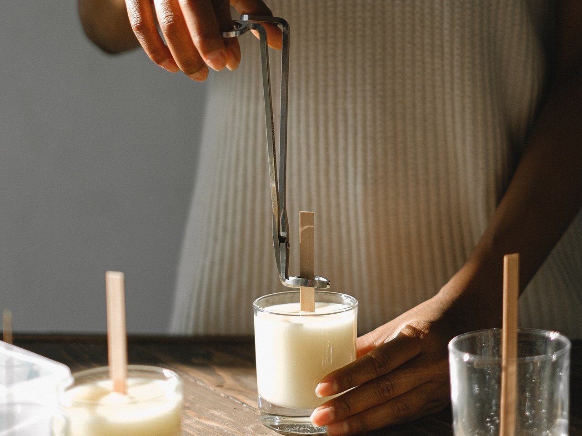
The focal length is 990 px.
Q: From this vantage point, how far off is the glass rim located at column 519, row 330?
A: About 62.6 cm.
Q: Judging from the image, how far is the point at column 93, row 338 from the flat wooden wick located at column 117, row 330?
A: About 33.9 cm.
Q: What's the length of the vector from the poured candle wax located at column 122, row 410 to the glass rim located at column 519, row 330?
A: About 25.1 cm.
